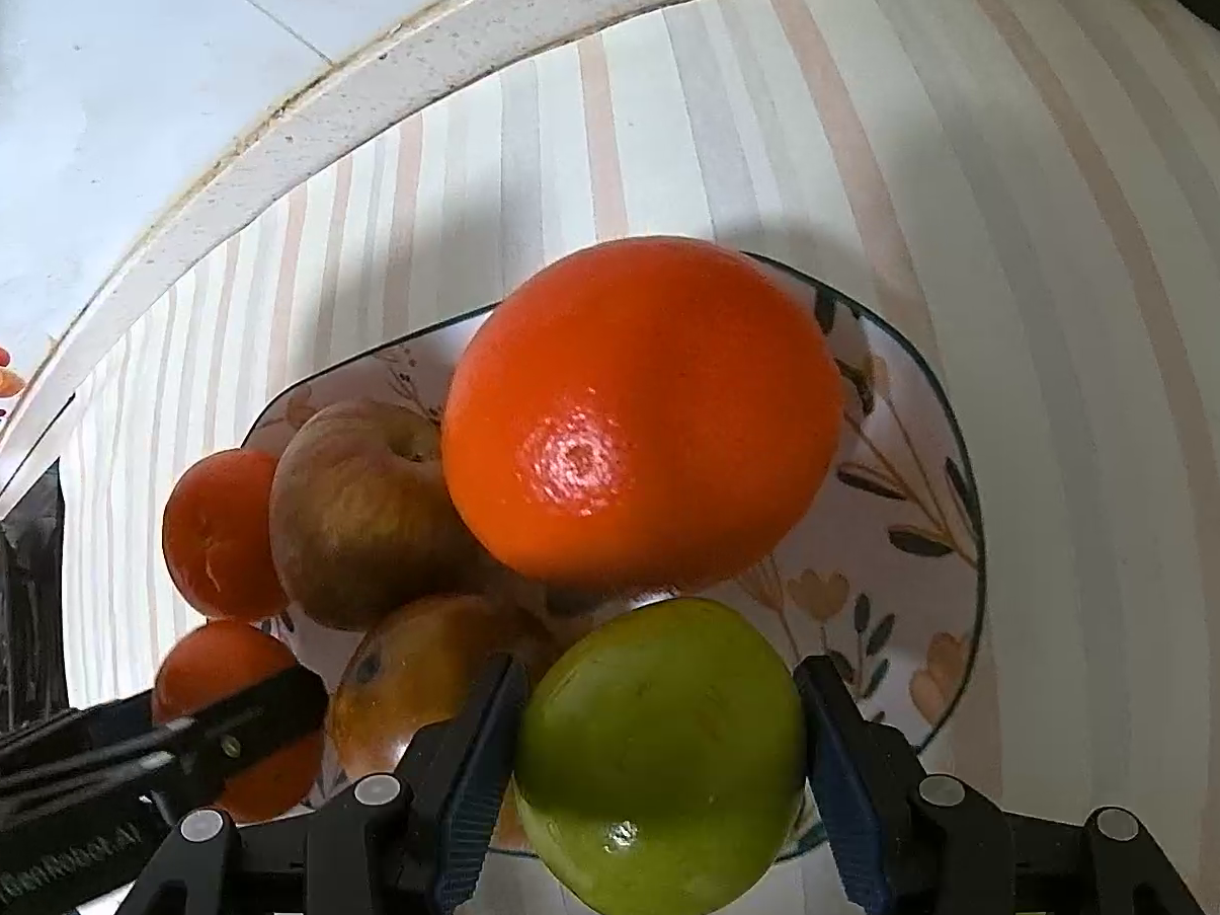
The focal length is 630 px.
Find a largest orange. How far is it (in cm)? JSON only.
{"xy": [641, 421], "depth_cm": 10.2}
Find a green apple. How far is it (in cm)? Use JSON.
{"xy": [663, 750], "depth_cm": 8.5}
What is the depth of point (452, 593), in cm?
14.3
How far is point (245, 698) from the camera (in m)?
0.125
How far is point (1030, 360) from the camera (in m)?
0.148
